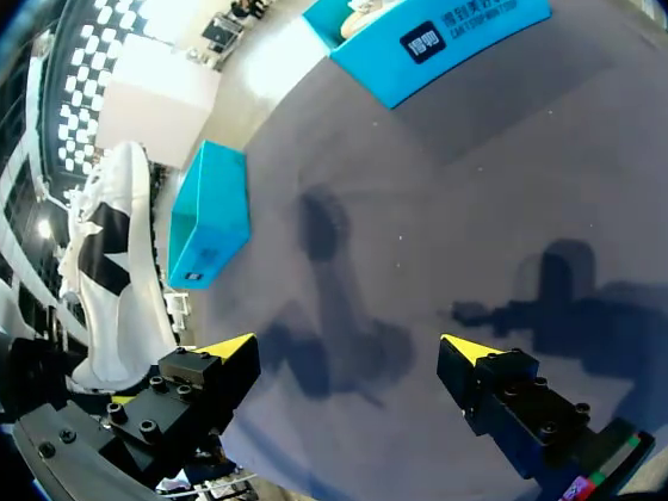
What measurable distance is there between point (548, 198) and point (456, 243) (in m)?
0.121

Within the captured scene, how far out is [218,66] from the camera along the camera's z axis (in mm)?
5333

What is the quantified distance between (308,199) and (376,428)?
1.299 ft

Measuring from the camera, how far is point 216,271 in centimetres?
68.6

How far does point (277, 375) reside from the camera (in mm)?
455

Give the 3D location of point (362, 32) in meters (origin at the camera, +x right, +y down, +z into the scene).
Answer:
(0.029, -0.262, 0.216)

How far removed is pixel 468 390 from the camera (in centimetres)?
7.2

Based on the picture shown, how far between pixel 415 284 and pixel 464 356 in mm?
213

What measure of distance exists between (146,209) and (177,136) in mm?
6011

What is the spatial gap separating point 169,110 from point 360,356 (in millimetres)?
5935

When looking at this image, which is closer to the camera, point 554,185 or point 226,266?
point 554,185

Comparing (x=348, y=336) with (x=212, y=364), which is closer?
(x=212, y=364)

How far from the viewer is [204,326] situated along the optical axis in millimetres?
775

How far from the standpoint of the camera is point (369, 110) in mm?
376

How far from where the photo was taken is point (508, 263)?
8.50 inches

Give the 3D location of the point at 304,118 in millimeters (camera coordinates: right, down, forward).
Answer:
(-68, -292, 501)

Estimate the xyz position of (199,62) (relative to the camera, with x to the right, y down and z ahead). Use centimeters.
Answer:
(-348.3, -467.9, 431.7)

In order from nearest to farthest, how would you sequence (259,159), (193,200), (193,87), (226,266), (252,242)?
1. (252,242)
2. (259,159)
3. (226,266)
4. (193,200)
5. (193,87)

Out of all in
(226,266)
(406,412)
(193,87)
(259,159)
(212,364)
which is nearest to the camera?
(212,364)

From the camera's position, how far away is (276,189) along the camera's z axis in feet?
1.744

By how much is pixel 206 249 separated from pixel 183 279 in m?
0.197

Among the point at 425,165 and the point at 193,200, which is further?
the point at 193,200

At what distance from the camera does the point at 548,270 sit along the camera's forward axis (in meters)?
0.184
